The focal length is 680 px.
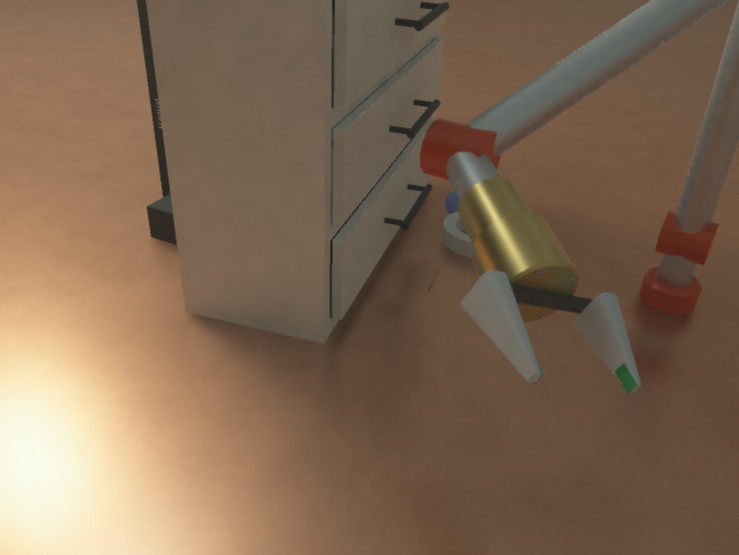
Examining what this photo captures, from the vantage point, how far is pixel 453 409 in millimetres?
708

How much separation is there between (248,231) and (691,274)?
556 mm

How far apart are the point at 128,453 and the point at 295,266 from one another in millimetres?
254

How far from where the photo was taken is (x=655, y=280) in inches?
34.60

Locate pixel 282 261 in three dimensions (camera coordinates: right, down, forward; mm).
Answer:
(-97, -17, 755)

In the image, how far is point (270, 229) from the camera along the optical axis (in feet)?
2.422

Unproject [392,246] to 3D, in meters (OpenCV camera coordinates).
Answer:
(0.033, -0.045, 1.001)

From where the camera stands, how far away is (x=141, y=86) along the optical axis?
162.3 centimetres

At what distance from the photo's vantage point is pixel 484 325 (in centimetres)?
47.7

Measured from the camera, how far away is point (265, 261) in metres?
0.763

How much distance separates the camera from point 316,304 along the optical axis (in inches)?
30.31

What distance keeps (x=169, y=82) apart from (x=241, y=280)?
229 mm

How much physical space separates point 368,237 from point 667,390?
389 millimetres

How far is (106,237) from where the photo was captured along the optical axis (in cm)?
99.2

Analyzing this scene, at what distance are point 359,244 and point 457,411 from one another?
0.770ft

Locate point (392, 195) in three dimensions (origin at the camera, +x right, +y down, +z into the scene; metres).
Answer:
(0.031, -0.111, 0.927)

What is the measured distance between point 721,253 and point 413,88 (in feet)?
1.740

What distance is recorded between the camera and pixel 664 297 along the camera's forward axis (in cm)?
86.4
